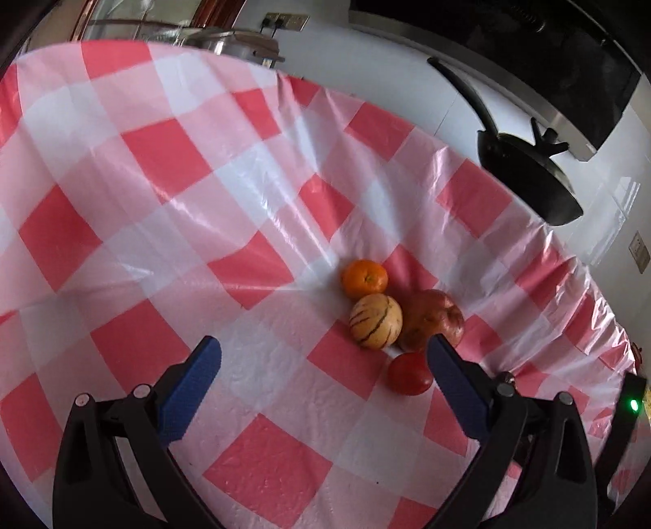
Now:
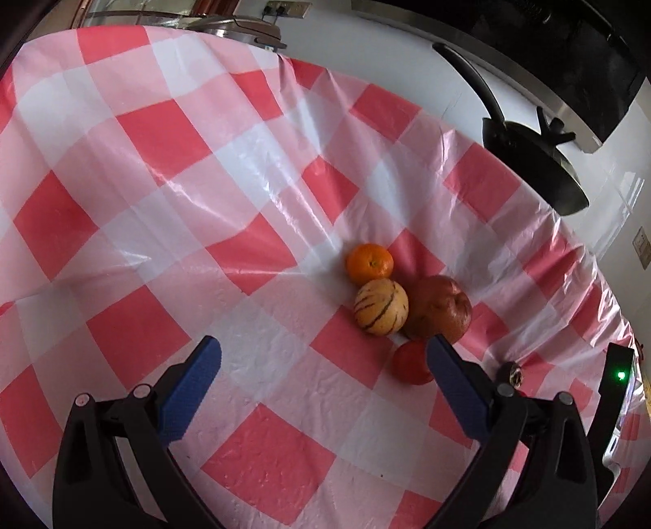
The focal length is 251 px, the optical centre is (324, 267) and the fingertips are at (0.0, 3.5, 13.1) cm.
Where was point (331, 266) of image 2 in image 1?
[327, 282]
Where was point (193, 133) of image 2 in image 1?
[195, 152]
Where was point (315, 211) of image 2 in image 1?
[311, 229]
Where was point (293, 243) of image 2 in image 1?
[290, 260]
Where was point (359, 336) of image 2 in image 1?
[355, 349]
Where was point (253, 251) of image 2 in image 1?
[252, 267]
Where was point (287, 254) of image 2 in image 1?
[285, 271]
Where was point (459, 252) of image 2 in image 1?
[452, 266]
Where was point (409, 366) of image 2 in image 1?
[404, 377]
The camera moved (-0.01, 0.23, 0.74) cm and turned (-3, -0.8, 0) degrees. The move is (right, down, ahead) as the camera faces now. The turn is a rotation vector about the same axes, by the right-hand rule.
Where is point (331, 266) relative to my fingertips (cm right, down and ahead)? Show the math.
Match in image 1: (327, 282)
Lens distortion: small
With the camera's turn undone = (327, 282) rotated by (3, 0.8, 0) degrees = (330, 269)
Shift in y = 269 - 266 = 3 px, too small to triangulate
Depth ≈ 23.4 cm
Right of the camera = (x - centre x) · depth / focal length = (331 - 324) · 23.4 / 251 = 0.7 cm
Down from the camera = (y - centre y) · depth / focal length = (266 - 267) · 23.4 / 251 = -0.1 cm
From the fingertips = (right, down, depth) - fingertips = (0.7, -0.1, 23.4) - (0.0, 3.5, 13.1) = (0.7, -3.6, 10.3) cm
Between the fingers? no
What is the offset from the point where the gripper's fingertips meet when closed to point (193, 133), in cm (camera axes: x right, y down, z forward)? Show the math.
Match in image 1: (195, 152)
Lens distortion: too large to triangulate
Depth ≈ 13.5 cm
Right of the camera ≈ -8.9 cm
Down from the camera ≈ -9.1 cm
From the fingertips = (right, down, depth) - fingertips = (-8.9, -9.1, 13.5) - (0.0, 3.5, 13.1) = (-8.9, -12.6, 0.4) cm
Between the fingers? no
